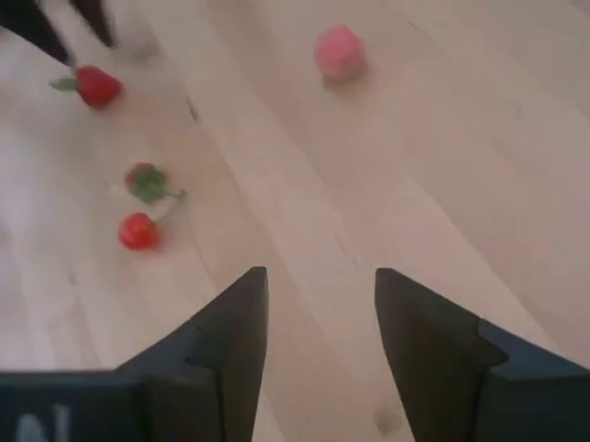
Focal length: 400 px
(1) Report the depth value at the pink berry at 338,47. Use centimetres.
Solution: 25.7 cm
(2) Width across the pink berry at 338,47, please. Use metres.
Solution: 0.031 m
